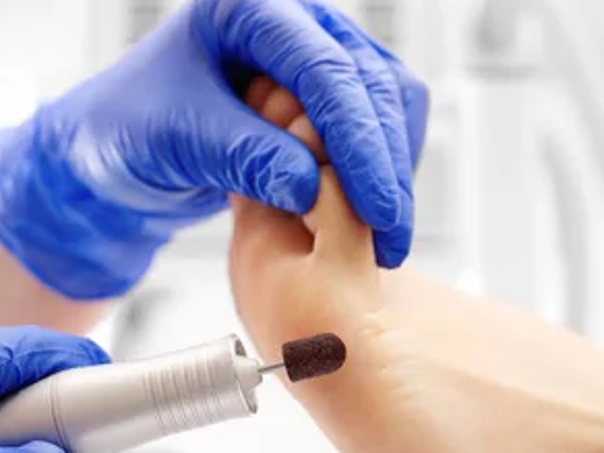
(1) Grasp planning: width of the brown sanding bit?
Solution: 1.0 cm.
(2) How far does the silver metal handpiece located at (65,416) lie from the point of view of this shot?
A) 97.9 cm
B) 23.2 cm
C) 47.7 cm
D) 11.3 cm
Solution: C
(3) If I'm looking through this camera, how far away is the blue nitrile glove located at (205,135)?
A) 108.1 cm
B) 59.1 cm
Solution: B
